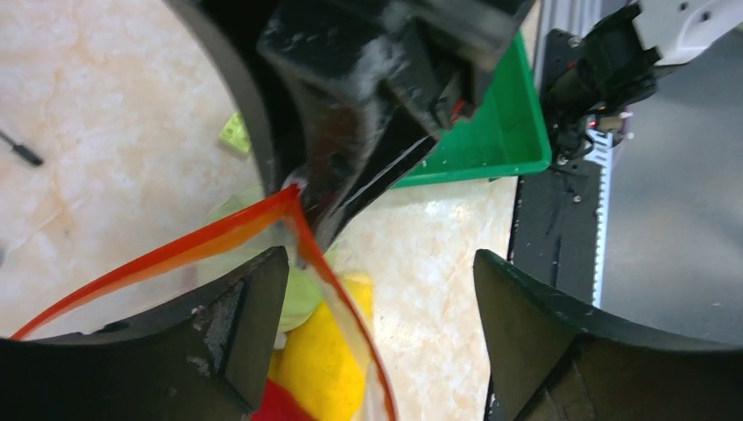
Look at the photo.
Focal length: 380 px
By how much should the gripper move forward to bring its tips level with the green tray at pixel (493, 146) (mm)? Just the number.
277

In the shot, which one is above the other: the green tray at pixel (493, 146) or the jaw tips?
the green tray at pixel (493, 146)

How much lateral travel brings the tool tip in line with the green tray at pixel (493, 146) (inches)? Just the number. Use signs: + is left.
-6

